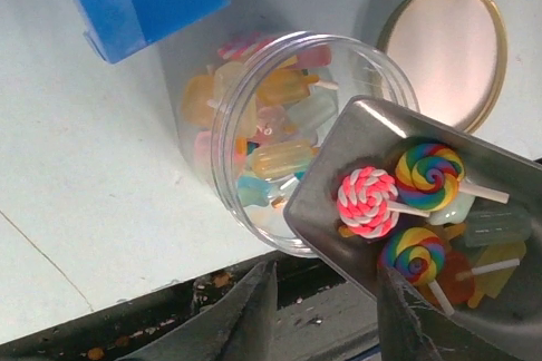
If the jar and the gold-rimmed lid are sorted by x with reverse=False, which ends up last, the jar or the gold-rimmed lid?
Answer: The gold-rimmed lid.
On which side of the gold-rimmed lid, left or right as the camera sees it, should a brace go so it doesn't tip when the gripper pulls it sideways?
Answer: Left.
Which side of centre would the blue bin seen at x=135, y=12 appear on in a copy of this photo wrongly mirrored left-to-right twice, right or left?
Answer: Left.
